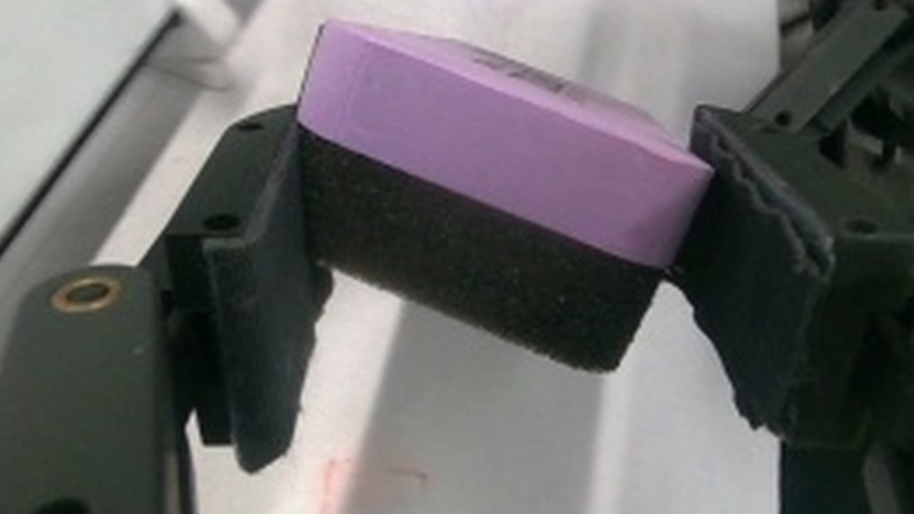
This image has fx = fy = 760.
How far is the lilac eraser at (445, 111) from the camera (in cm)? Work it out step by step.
True size ~ 5.3 cm
Edge pixels: (311, 58), (692, 208)
Size in pixels = sqrt((692 - 311)**2 + (208 - 58)**2) = 409 px
Distance from the camera = focal length * true size / size in pixels = 760 * 5.3 / 409 = 9.8 cm
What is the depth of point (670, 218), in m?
0.097
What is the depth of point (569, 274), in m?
0.101
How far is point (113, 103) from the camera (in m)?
0.185
